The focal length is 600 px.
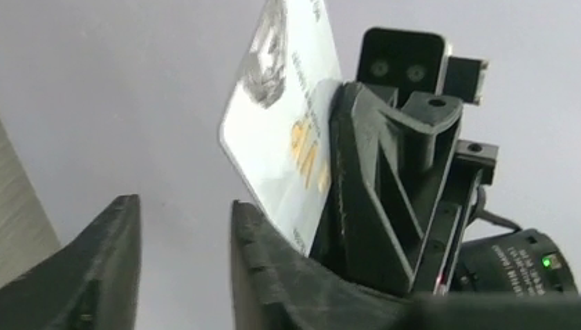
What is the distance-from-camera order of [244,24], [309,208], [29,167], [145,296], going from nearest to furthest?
[309,208] < [244,24] < [29,167] < [145,296]

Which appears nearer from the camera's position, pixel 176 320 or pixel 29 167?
pixel 29 167

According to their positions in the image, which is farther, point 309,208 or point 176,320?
point 176,320

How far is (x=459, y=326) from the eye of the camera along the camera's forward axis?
36 mm

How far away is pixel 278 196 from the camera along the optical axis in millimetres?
143

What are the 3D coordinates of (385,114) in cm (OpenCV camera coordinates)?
(3.1, -1.7, 20.8)

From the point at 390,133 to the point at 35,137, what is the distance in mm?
609

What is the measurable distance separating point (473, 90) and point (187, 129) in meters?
0.46

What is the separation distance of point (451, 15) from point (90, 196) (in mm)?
482

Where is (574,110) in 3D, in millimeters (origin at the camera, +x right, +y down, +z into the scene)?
(316, -63, 729)

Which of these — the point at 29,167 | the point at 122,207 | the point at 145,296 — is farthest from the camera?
the point at 145,296

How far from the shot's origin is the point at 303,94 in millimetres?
146

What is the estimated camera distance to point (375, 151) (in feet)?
0.66

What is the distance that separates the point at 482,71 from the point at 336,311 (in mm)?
264

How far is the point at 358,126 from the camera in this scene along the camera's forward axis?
17.8 cm

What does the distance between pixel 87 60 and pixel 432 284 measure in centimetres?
57.2

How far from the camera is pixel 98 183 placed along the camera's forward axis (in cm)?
73.9

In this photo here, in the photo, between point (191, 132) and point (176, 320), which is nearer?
point (191, 132)

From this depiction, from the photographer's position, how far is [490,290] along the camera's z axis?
30.8cm

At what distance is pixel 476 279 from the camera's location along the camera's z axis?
0.31 m

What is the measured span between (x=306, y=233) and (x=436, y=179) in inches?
3.81

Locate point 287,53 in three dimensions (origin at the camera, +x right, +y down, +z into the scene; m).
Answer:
(-0.001, -0.024, 0.129)

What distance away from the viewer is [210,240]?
775mm
